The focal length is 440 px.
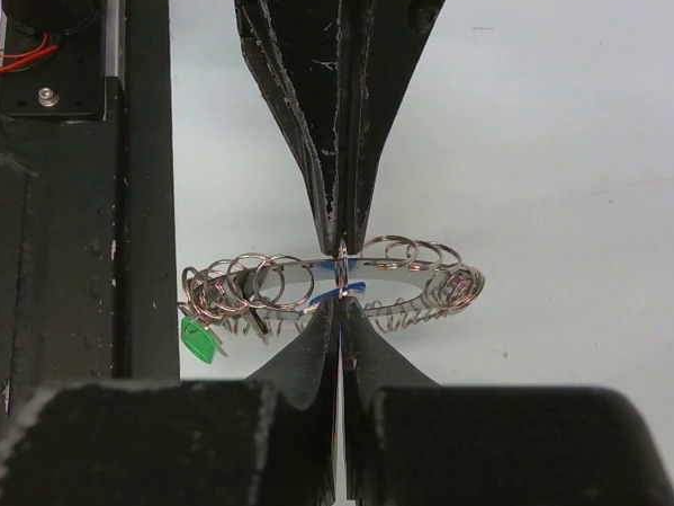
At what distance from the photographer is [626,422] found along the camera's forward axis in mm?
32

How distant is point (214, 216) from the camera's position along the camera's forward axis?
348 mm

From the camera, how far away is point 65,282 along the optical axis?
30.8cm

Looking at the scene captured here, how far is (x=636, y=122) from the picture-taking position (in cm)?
46.4

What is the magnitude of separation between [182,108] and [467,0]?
0.33m

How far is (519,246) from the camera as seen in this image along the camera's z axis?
0.39 m

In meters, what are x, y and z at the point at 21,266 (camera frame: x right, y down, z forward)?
(-0.219, 0.009, 0.306)

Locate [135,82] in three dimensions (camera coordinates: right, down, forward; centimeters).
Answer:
(-17.3, -14.6, 37.9)

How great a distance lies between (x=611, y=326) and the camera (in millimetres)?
380

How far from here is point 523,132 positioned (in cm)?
43.1

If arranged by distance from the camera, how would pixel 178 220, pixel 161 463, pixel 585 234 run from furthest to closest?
pixel 585 234 → pixel 178 220 → pixel 161 463

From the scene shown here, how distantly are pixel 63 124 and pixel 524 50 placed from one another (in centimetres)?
44.9

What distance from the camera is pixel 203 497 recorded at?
0.03 meters

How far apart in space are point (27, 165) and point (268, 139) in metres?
0.18

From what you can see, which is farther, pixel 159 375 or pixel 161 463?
pixel 159 375

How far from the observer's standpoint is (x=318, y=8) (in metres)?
0.10

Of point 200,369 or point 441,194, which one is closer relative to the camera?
point 200,369

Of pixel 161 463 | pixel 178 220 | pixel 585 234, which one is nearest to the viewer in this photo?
pixel 161 463

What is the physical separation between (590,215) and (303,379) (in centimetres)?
42.1

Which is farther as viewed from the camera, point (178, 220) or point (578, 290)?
point (578, 290)

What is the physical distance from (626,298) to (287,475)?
1.438 feet

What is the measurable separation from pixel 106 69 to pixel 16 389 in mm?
255

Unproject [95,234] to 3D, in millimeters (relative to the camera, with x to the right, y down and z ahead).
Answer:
(-177, -13, 322)
